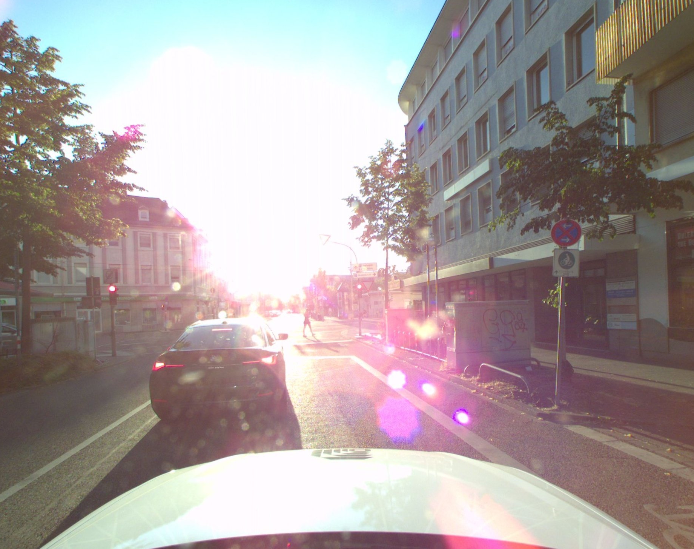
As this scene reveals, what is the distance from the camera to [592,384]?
6553mm

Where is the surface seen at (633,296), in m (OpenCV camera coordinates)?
(7.40, 0.59, 9.69)

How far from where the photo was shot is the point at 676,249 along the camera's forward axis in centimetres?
880

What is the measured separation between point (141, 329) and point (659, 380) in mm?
41568

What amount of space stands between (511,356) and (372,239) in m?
8.52

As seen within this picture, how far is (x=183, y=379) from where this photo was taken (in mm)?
4465

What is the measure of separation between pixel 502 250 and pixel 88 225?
1465cm

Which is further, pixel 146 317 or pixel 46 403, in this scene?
pixel 146 317

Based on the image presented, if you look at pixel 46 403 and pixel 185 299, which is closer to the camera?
pixel 46 403

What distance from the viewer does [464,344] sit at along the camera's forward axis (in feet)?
29.0

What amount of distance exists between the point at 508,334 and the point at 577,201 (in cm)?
394

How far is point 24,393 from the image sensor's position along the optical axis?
785cm

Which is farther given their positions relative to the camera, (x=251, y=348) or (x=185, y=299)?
(x=185, y=299)

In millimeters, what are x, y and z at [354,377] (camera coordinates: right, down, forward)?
(158, 2362, 8314)

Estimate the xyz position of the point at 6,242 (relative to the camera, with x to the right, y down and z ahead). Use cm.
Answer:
(-970, -88, 1025)

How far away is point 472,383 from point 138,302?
129 ft

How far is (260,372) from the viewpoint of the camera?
462 centimetres

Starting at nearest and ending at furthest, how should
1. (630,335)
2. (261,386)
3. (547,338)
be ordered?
(261,386) → (630,335) → (547,338)

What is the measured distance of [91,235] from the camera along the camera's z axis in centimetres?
974

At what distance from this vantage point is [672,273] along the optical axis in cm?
887

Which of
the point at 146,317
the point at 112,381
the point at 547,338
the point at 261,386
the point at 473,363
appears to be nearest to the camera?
the point at 261,386

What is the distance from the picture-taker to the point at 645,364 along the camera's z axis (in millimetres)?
8350

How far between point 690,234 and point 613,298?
2.30 m
